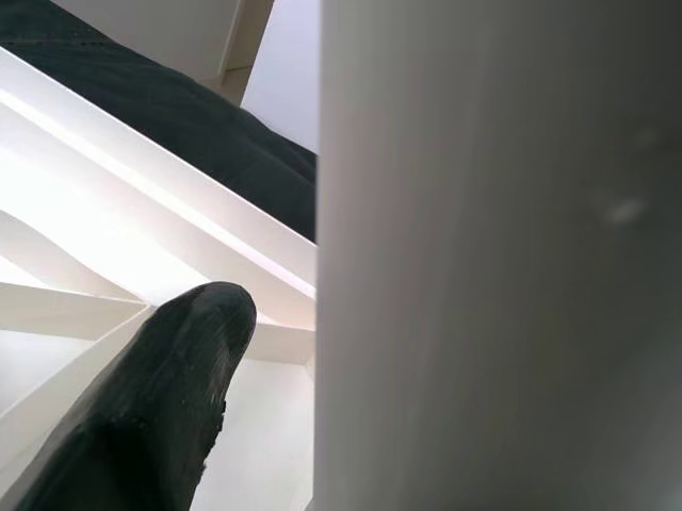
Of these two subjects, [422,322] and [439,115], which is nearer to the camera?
[439,115]

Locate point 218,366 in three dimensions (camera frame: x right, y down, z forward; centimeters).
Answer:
(-2.2, 2.1, 7.7)

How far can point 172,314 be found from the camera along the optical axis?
7.6 centimetres

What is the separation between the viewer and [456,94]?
0.061 m

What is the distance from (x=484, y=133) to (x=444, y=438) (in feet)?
0.164

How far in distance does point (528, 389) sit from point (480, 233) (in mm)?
28

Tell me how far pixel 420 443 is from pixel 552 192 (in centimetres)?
6.1

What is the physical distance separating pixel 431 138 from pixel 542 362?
3.7 centimetres

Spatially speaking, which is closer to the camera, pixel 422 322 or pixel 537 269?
pixel 537 269

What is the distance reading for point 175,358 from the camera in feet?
0.215

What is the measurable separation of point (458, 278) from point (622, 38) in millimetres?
55

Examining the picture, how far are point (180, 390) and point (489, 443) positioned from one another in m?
0.047

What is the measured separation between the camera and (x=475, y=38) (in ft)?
0.187

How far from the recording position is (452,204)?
6.5 centimetres

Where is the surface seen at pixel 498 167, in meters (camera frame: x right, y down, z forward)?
(0.020, -0.011, 0.056)

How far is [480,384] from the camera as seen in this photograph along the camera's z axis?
0.064 m

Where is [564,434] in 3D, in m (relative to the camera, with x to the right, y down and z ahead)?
(0.031, 0.026, 0.060)

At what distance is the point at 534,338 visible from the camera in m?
0.061

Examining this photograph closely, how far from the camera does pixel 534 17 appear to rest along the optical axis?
0.068 meters

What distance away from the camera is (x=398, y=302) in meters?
0.088
